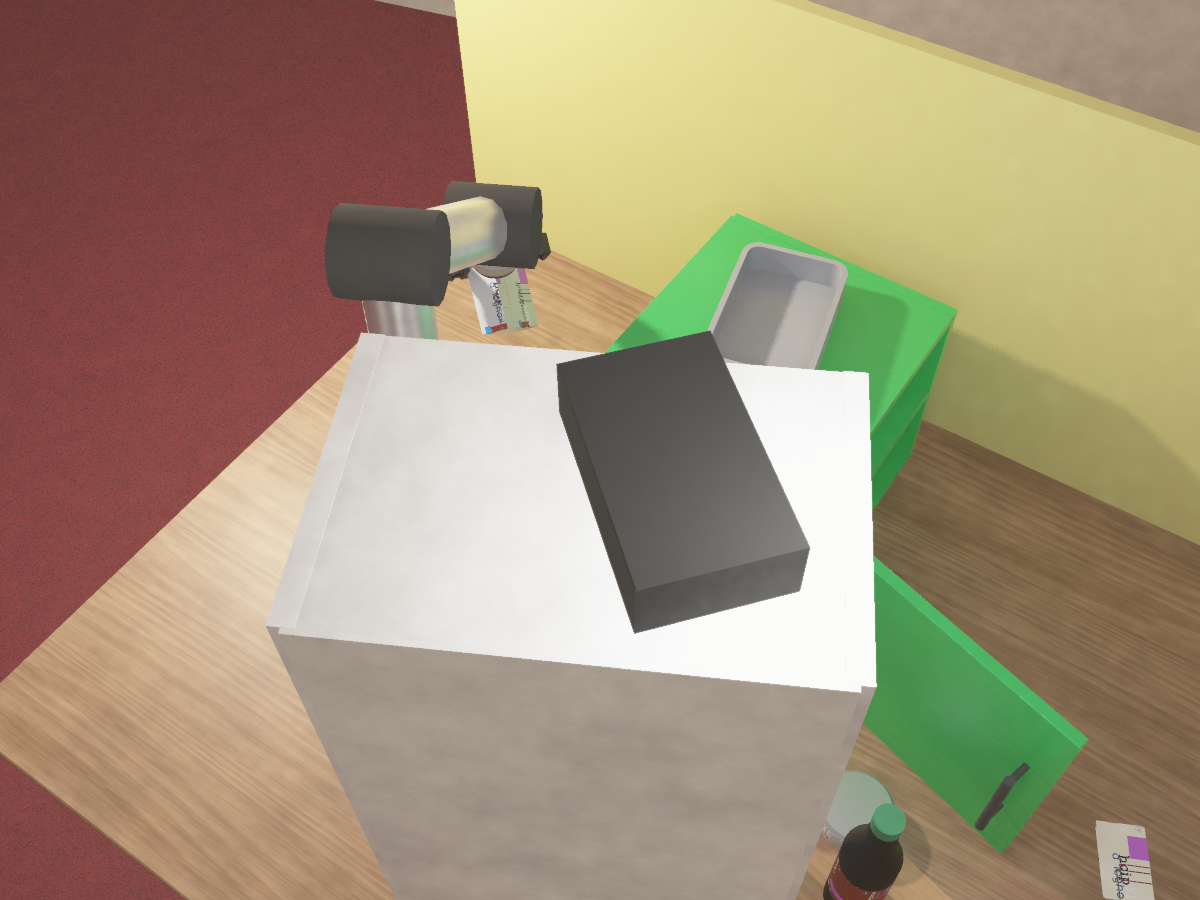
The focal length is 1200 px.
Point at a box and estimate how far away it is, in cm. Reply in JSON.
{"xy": [679, 482], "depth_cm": 62.9}
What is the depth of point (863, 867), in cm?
115.6
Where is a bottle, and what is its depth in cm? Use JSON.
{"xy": [868, 858], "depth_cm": 114.7}
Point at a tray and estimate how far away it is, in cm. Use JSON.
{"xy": [778, 308], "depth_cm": 142.5}
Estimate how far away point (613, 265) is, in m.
1.847
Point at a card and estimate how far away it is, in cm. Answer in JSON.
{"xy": [1123, 861], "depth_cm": 130.9}
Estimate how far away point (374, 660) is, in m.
0.640
